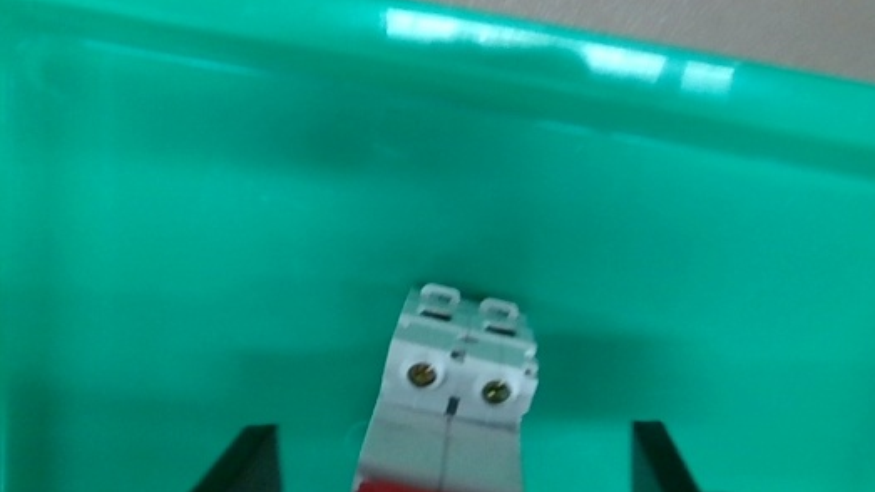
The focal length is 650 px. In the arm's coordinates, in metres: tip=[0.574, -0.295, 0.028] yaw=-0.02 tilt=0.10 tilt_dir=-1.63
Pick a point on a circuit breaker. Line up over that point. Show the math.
Circuit breaker: at (447, 467)
Going straight down, the gripper lands at: (454, 439)
Gap right in the image ≈ 0.001 m
Gap up in the image ≈ 0.010 m (measured parallel to the ground, though from here the point appears below the landing spot)
Image right, in the arm's axes = (cos(yaw), sin(yaw)) = (cos(-0.02), sin(-0.02)) = (1.000, -0.020)
Image up, in the arm's axes = (-sin(yaw), cos(yaw)) = (0.020, 1.000)
Move = gap right · image right + gap up · image up = 0.001 · (1.000, -0.020) + 0.010 · (0.020, 1.000) = (0.001, 0.010) m
Target = tip + move = (0.574, -0.295) + (0.001, 0.010) = (0.575, -0.285) m
Length of the move = √(0.001² + 0.010²) = 0.010 m
Lined up before the move (within 0.02 m)? 0.010 < 0.02, so yes
